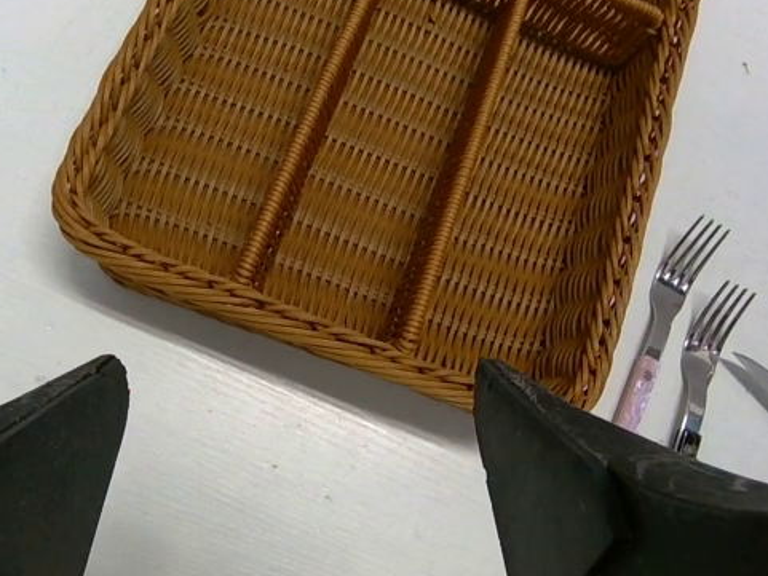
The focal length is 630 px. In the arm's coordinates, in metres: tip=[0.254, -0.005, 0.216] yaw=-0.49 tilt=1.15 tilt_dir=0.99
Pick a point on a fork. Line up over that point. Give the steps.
Fork: at (695, 248)
Where the gripper would land: (241, 424)
Error right in the picture ≈ 0.297 m
Error up in the picture ≈ 0.119 m
Picture right, in the arm's axes = (cos(yaw), sin(yaw)) = (cos(-0.49), sin(-0.49)) = (0.882, -0.471)
Picture up, in the arm's axes = (-sin(yaw), cos(yaw)) = (0.471, 0.882)
Move = error right × picture right + error up × picture up = 0.297 × (0.882, -0.471) + 0.119 × (0.471, 0.882) = (0.318, -0.035) m
Goal = tip + move = (0.254, -0.005) + (0.318, -0.035) = (0.572, -0.040) m
Length of the move = √(0.318² + (-0.035)²) = 0.320 m
Lined up before moving (within 0.02 m)? 0.320 ≥ 0.02, so no
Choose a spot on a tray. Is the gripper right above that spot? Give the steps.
Tray: at (369, 142)
Where the gripper would land: (241, 424)
Error right in the picture ≈ 0.073 m
Error up in the picture ≈ 0.171 m
Picture right, in the arm's axes = (cos(yaw), sin(yaw)) = (cos(-0.49), sin(-0.49)) = (0.882, -0.471)
Picture up, in the arm's axes = (-sin(yaw), cos(yaw)) = (0.471, 0.882)
Move = error right × picture right + error up × picture up = 0.073 × (0.882, -0.471) + 0.171 × (0.471, 0.882) = (0.145, 0.116) m
Goal = tip + move = (0.254, -0.005) + (0.145, 0.116) = (0.399, 0.111) m
Length of the move = √(0.145² + 0.116²) = 0.186 m
Lined up (within 0.02 m)? 0.186 ≥ 0.02, so no
